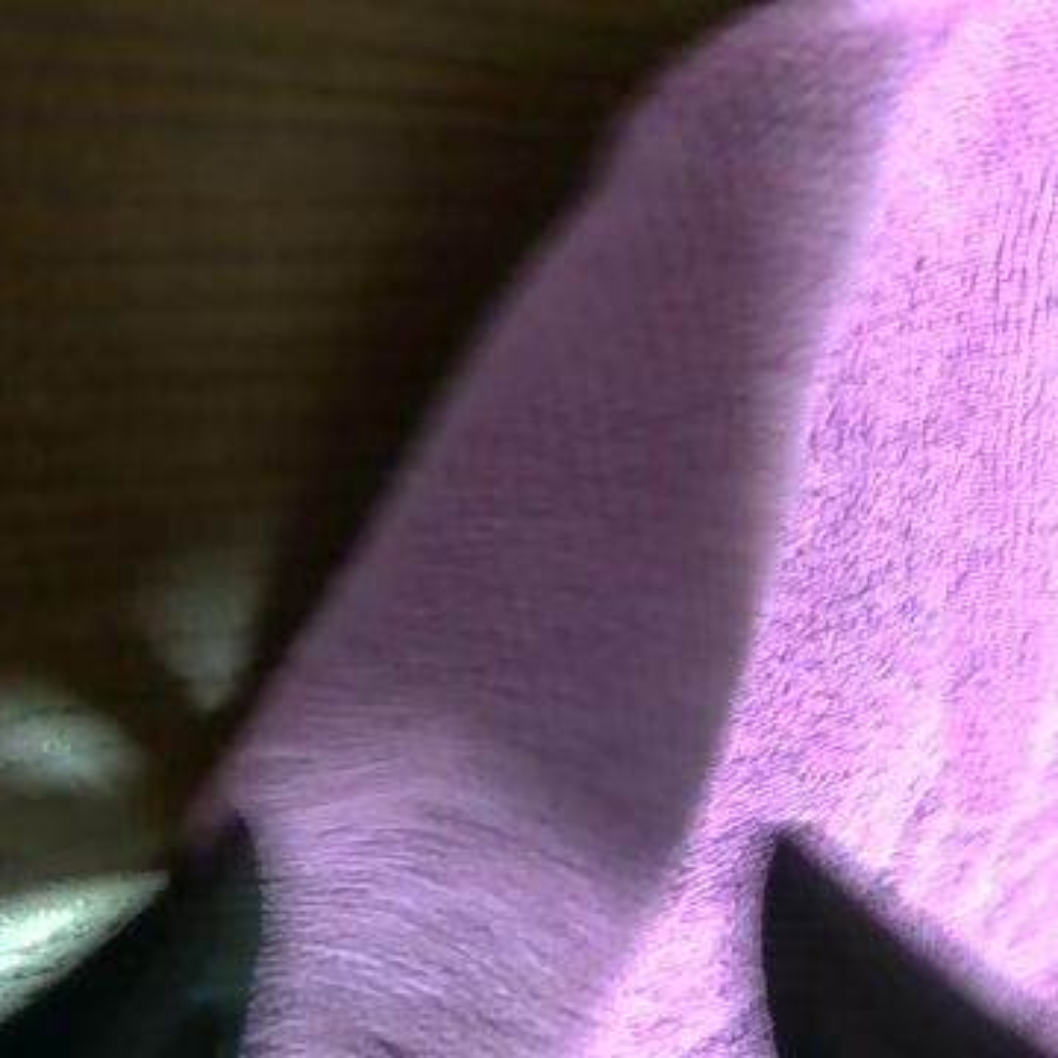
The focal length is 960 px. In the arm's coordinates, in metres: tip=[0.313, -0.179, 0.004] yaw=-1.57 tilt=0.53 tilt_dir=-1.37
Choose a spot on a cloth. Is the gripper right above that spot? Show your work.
Cloth: pixel (889, 562)
Spot straight below the gripper: (451, 822)
Error right in the picture ≈ 0.069 m
Error up in the picture ≈ 0.016 m
Picture right, in the arm's axes = (cos(yaw), sin(yaw)) = (cos(-1.57), sin(-1.57)) = (0.001, -1.000)
Picture up, in the arm's axes = (-sin(yaw), cos(yaw)) = (1.000, 0.001)
Move = error right · picture right + error up · picture up = 0.069 · (0.001, -1.000) + 0.016 · (1.000, 0.001) = (0.016, -0.069) m
Goal = tip + move = (0.313, -0.179) + (0.016, -0.069) = (0.329, -0.248) m
Distance to move = √(0.016² + (-0.069)²) = 0.071 m
Lined up (within 0.02 m)? 0.071 ≥ 0.02, so no
